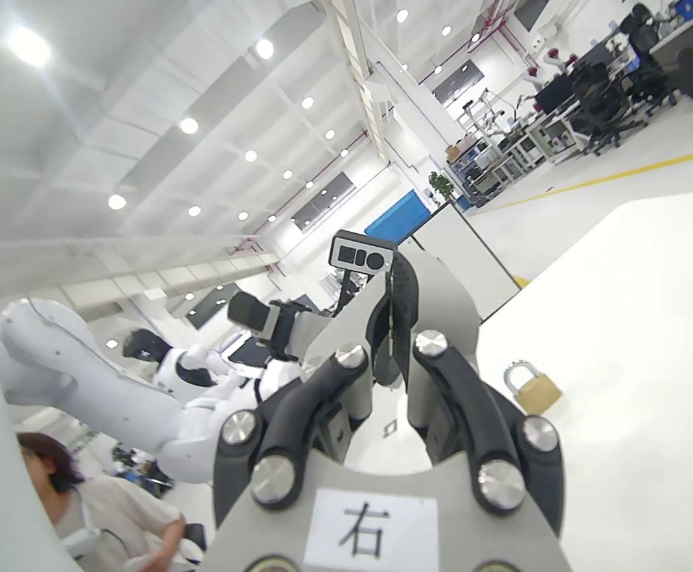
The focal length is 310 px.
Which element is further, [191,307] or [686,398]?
[191,307]

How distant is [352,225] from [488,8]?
4714 millimetres

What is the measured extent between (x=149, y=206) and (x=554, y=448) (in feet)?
16.72

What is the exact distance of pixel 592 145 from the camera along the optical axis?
355.5 cm

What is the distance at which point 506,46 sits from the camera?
17.399 ft

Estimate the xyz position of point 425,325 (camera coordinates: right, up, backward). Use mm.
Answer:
(26, -12, -99)

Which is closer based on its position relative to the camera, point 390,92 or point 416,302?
point 416,302

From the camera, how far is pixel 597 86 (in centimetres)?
313.2

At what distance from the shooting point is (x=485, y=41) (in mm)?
5437

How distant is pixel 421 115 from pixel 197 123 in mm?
3391

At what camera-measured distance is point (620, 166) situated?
8.440 ft

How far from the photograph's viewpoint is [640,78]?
2.90 metres

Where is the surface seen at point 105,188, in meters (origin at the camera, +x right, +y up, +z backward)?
(-2.732, 1.102, -3.545)

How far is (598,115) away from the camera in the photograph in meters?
3.28

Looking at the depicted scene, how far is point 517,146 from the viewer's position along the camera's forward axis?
16.518ft

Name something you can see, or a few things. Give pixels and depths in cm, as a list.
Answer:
- white bench (671, 331): 25.5 cm

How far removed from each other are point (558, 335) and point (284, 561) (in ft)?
1.48

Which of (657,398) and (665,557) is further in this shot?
(657,398)
